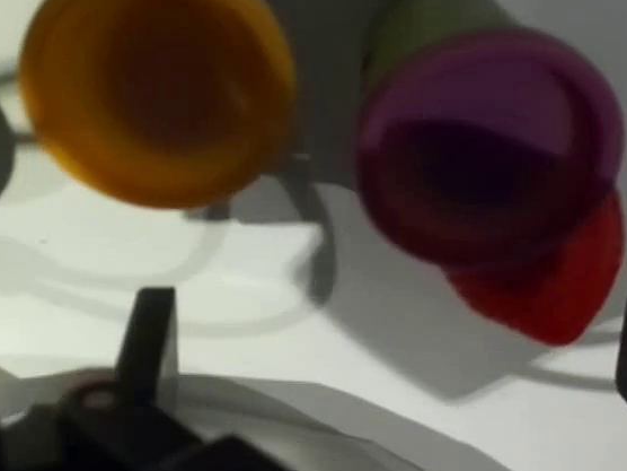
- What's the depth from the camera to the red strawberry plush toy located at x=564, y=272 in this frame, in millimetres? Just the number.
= 185
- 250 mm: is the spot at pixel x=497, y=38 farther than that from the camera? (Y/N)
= N
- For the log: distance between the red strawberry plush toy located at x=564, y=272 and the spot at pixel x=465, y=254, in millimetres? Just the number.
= 32
